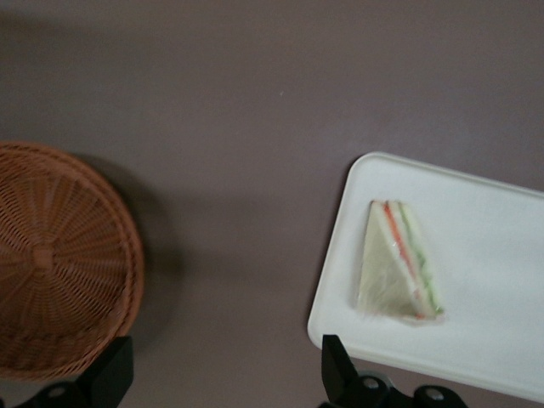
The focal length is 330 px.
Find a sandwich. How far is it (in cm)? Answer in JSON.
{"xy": [399, 263], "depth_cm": 42.7}
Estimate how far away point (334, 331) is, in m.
0.442
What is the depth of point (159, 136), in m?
0.421
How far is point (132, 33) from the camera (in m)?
0.408
